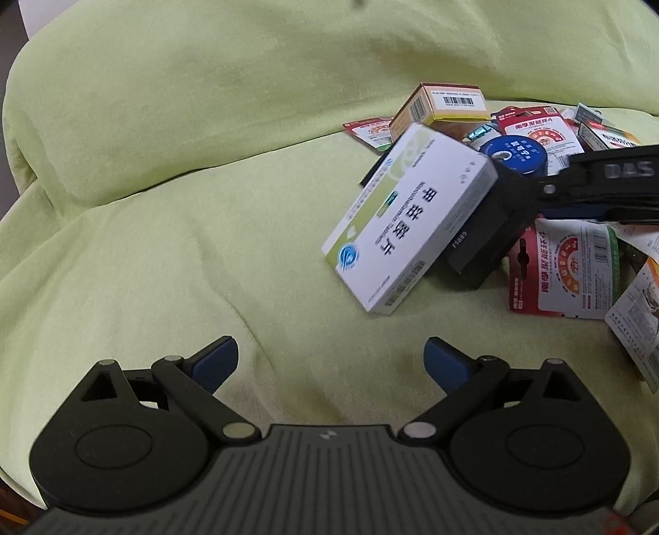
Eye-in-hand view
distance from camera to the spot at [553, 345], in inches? 6.4 in
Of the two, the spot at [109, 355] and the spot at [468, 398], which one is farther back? the spot at [109, 355]
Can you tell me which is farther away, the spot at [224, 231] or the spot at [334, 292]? the spot at [224, 231]
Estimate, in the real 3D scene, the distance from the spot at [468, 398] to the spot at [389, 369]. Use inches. 4.3 in
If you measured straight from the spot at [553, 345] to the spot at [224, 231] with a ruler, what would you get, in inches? 12.3 in
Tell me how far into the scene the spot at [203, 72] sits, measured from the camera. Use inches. 13.8 in
